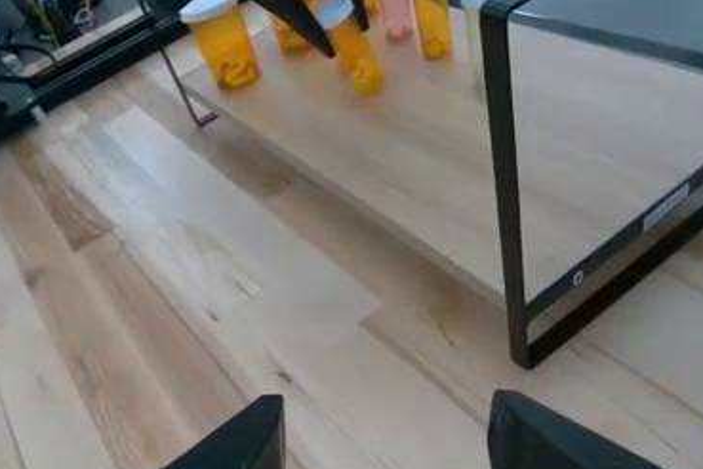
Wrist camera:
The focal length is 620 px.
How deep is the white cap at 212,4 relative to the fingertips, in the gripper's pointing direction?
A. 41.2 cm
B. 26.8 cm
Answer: A
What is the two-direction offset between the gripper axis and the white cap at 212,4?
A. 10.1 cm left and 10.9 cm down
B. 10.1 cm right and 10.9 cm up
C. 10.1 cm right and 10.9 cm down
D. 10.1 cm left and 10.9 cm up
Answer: D
